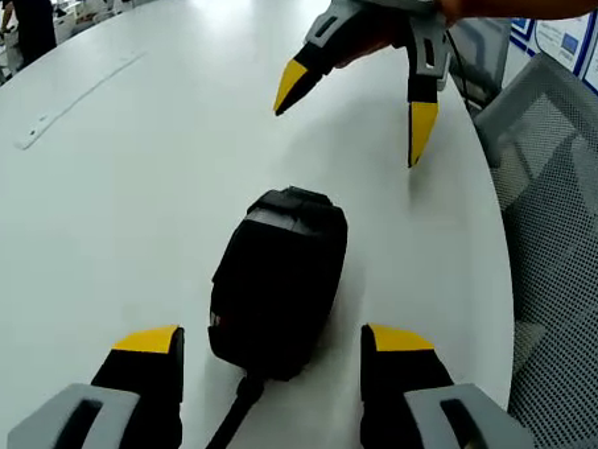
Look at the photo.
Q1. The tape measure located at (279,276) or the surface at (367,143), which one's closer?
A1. tape measure located at (279,276)

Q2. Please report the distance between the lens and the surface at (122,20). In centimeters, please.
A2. 66.1

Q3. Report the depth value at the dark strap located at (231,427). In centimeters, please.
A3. 12.2

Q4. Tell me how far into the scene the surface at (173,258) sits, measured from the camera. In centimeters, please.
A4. 18.7

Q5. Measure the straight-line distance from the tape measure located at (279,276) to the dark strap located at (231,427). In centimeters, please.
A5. 10.3

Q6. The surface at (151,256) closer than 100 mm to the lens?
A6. no

